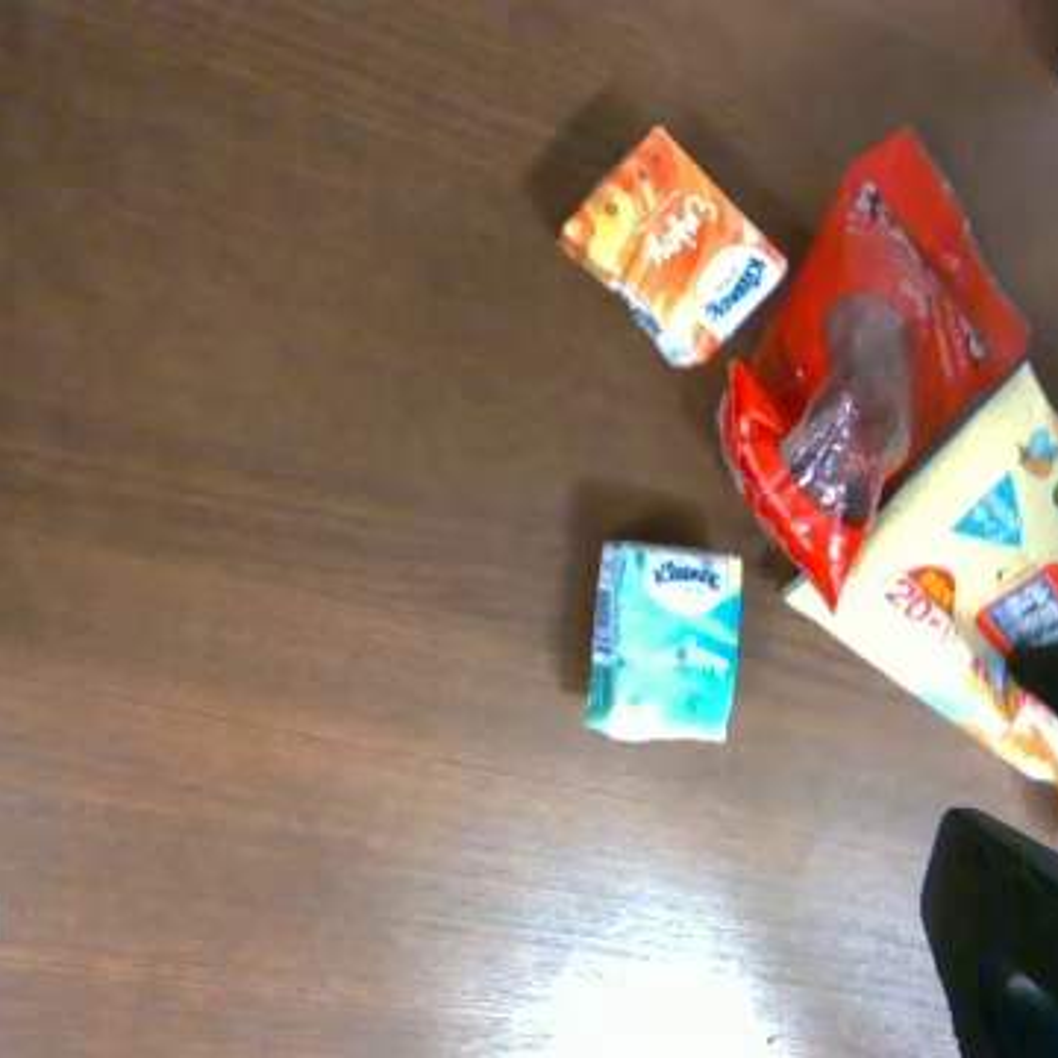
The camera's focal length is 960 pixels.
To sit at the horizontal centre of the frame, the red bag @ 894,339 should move left.
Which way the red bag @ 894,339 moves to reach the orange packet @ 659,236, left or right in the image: left.
